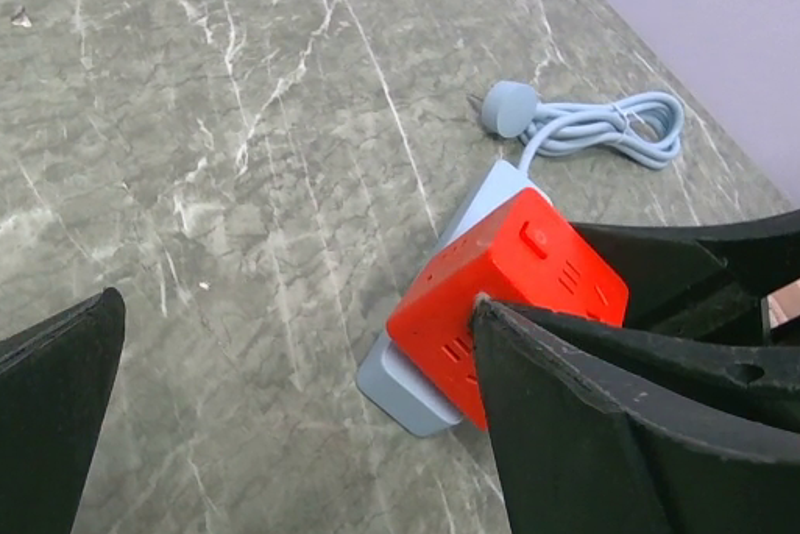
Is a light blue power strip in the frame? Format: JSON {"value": true}
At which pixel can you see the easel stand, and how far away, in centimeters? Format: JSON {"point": null, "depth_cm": null}
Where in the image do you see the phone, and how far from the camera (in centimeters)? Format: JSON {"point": null, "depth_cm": null}
